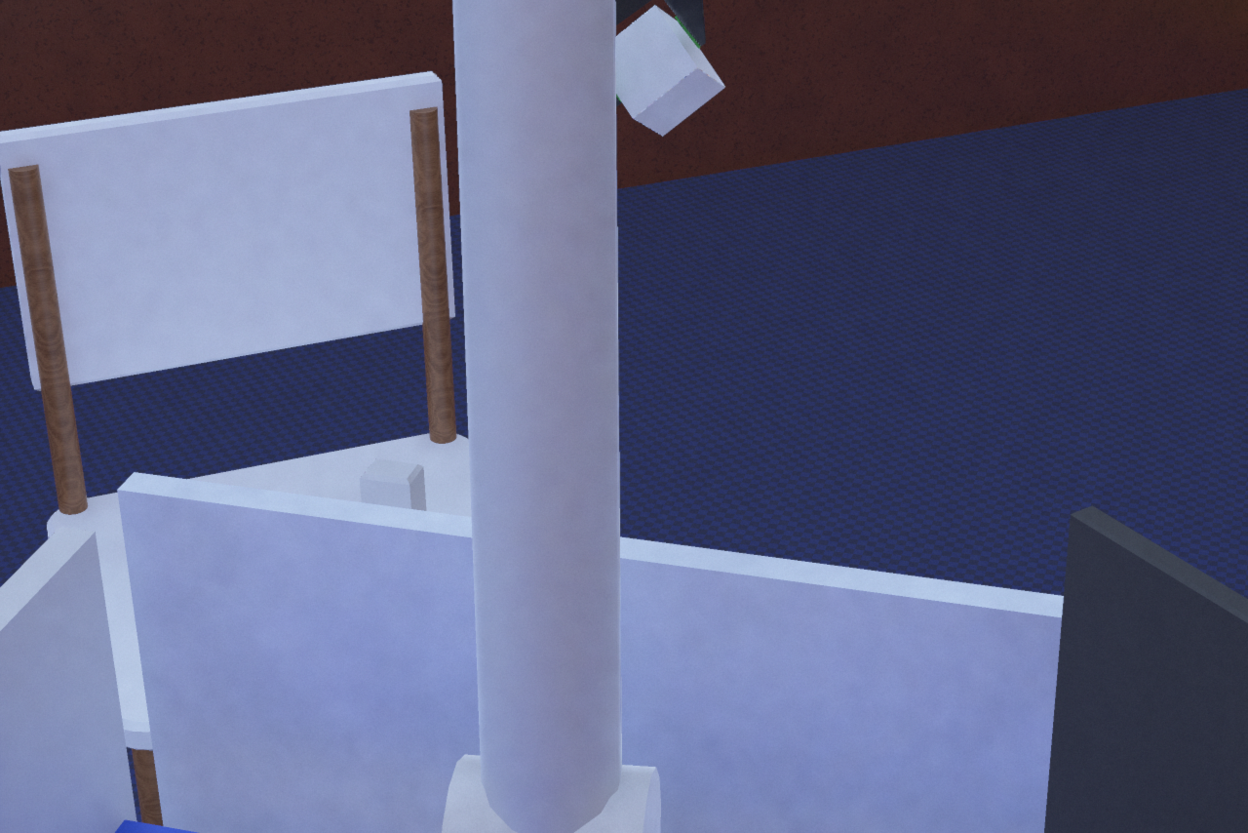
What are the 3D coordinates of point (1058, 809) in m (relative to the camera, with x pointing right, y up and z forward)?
(0.125, -0.113, 0.671)

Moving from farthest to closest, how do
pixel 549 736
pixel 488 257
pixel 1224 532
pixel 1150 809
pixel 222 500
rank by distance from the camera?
pixel 1224 532
pixel 222 500
pixel 549 736
pixel 488 257
pixel 1150 809

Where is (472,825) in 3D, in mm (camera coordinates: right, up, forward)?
(-67, -181, 1029)

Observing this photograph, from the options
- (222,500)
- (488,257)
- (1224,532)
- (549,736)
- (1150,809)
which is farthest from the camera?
(1224,532)

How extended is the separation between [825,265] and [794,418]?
1.816 ft

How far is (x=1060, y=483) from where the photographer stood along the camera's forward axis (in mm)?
3231

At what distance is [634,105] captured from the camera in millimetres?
1309

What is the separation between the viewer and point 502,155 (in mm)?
904

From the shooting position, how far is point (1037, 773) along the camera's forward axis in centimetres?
117.3

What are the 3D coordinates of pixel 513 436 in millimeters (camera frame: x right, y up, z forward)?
(-45, -8, 950)

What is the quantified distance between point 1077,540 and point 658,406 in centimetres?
282.8

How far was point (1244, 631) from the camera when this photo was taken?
22.97 inches

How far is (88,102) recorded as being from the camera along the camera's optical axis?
3795mm

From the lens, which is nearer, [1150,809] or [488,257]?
[1150,809]

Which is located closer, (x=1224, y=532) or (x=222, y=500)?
(x=222, y=500)

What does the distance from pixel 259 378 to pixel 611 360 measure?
2665mm

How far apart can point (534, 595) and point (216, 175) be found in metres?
1.30

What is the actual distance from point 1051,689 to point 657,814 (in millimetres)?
213

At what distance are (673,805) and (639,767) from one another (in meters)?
0.19

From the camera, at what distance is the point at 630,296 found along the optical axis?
149.78 inches

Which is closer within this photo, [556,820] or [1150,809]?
[1150,809]

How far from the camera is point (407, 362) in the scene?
11.820 feet

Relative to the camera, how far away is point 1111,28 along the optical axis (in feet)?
14.58
